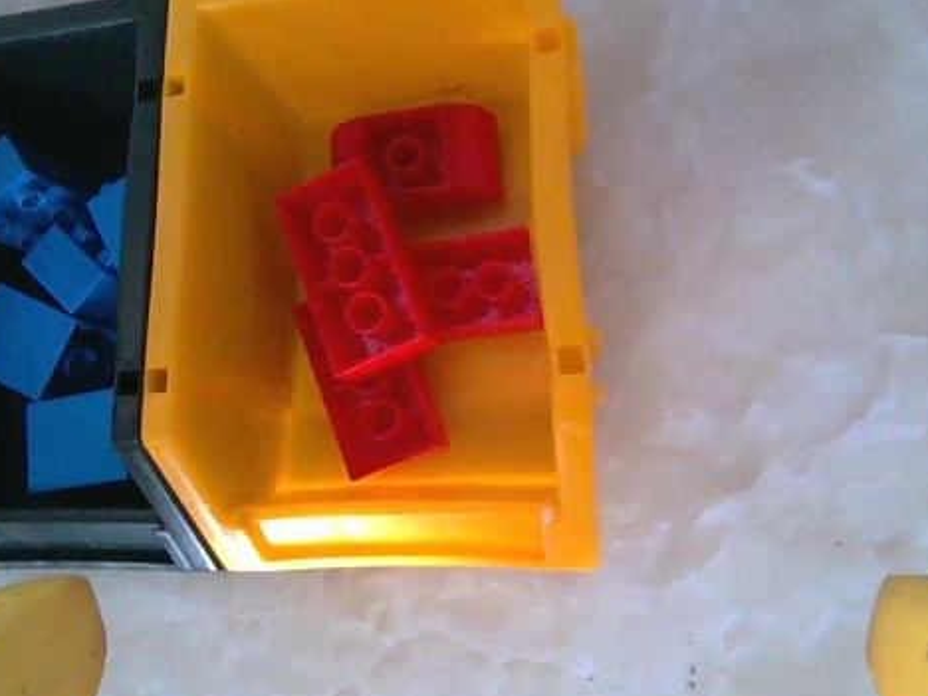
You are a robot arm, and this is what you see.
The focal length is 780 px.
Operator: would 4 inches of forward travel leave the gripper short of the yellow-orange bin seen at (225, 116)
Answer yes or no.
Robot: Yes
Operator: The yellow-orange bin seen at (225, 116) - up or down from the gripper's centerline in the wrist image?
Robot: Up
Operator: Right or left: which way to slide the gripper toward the yellow-orange bin seen at (225, 116)?
Robot: Left
